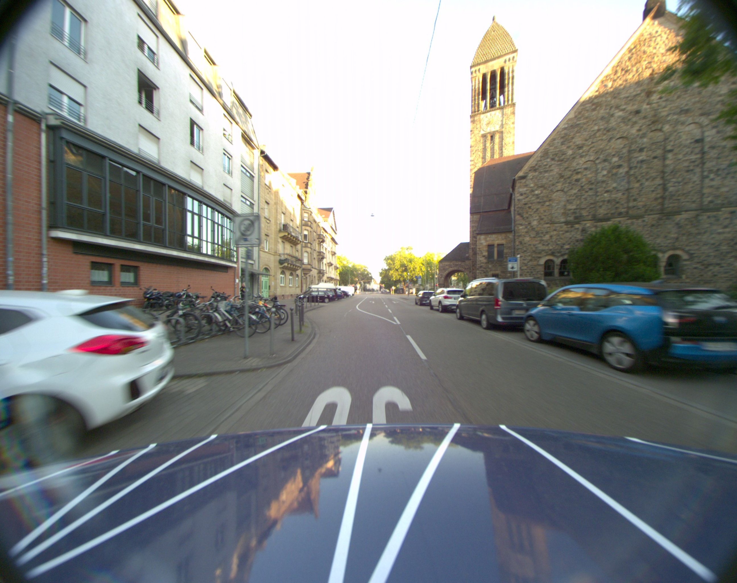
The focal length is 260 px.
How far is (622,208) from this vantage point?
1848 cm

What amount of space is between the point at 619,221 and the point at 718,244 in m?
5.21

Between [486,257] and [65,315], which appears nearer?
[65,315]

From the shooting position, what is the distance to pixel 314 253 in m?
49.7

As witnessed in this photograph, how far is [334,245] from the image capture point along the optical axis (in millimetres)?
73906

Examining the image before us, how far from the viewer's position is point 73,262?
10.3 metres

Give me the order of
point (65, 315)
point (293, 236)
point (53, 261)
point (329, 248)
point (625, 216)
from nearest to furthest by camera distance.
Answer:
point (65, 315) → point (53, 261) → point (625, 216) → point (293, 236) → point (329, 248)

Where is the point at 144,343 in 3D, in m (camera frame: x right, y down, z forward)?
(-2.70, 0.58, 3.09)

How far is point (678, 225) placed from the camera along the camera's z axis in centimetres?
1718

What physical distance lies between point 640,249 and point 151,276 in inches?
1128

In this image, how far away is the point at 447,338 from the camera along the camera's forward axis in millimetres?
8317

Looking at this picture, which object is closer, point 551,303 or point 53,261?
point 551,303

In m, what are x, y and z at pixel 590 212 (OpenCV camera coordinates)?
(16.38, -6.05, 19.26)

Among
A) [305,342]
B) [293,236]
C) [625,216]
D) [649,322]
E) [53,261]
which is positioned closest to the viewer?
[649,322]

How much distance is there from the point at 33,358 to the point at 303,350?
481 cm

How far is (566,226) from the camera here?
19.8 m

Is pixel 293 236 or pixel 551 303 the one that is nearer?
pixel 551 303

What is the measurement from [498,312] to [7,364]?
9654 millimetres

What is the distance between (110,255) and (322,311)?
1220 cm

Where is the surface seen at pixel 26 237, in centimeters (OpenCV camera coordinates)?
(-1183, -195, 892)

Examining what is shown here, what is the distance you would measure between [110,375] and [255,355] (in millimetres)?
3732

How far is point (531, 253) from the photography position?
2089 cm

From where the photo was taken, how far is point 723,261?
16.4 metres
